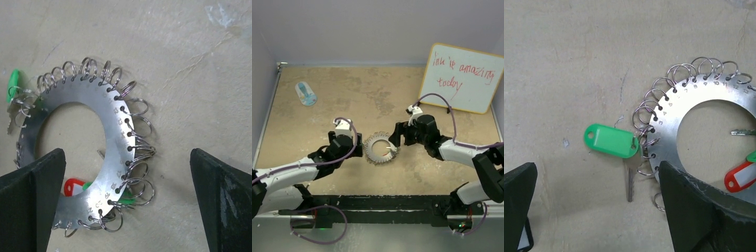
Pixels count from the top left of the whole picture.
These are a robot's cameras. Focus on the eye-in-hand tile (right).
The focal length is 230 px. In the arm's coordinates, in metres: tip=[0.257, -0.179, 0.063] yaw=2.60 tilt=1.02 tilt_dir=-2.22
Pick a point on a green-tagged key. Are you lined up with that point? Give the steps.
Green-tagged key: pixel (610, 141)
Going straight down, the gripper lands at: (590, 167)
Offset right in the image ≈ 0.014 m
Offset up in the image ≈ 0.021 m
Image right, in the arm's axes = (cos(yaw), sin(yaw)) = (cos(2.60), sin(2.60)) = (-0.857, 0.516)
Image up, in the arm's axes = (-sin(yaw), cos(yaw)) = (-0.516, -0.857)
Move = offset right × image right + offset up × image up = 0.014 × (-0.857, 0.516) + 0.021 × (-0.516, -0.857) = (-0.023, -0.011) m
New position = tip + move = (0.257, -0.179) + (-0.023, -0.011) = (0.234, -0.190) m
Distance to move = √((-0.023)² + (-0.011)²) = 0.025 m
Lined up (within 0.02 m)? 0.025 ≥ 0.02, so no
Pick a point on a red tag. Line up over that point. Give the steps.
Red tag: pixel (745, 176)
Going straight down, the gripper lands at: (590, 167)
Offset right in the image ≈ 0.150 m
Offset up in the image ≈ -0.008 m
Image right, in the arm's axes = (cos(yaw), sin(yaw)) = (cos(2.60), sin(2.60)) = (-0.857, 0.516)
Image up, in the arm's axes = (-sin(yaw), cos(yaw)) = (-0.516, -0.857)
Move = offset right × image right + offset up × image up = 0.150 × (-0.857, 0.516) + (-0.008) × (-0.516, -0.857) = (-0.124, 0.084) m
New position = tip + move = (0.257, -0.179) + (-0.124, 0.084) = (0.133, -0.095) m
Distance to move = √((-0.124)² + 0.084²) = 0.150 m
Lined up before moving (within 0.02 m)? 0.150 ≥ 0.02, so no
